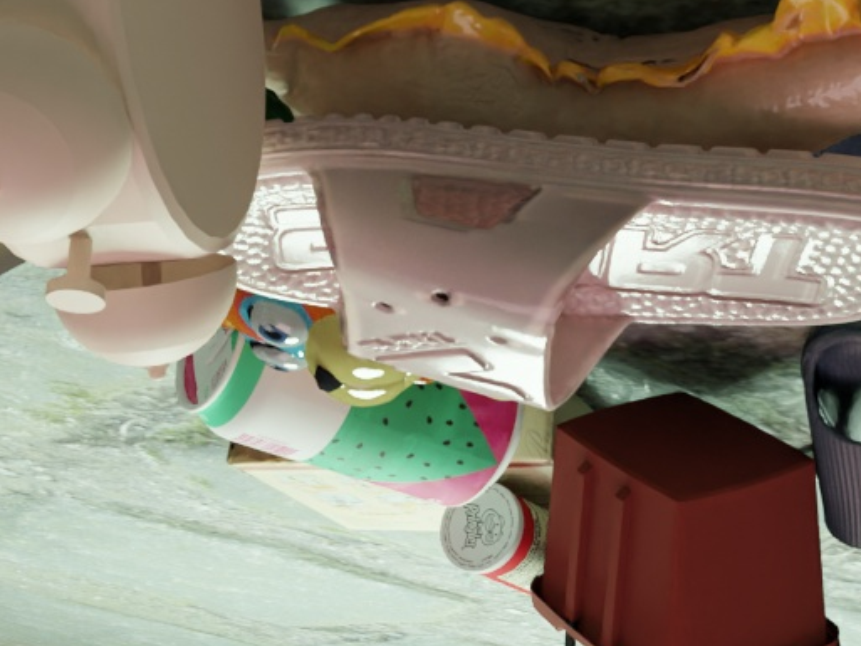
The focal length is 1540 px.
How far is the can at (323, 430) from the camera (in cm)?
77.9
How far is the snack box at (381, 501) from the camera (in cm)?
93.7
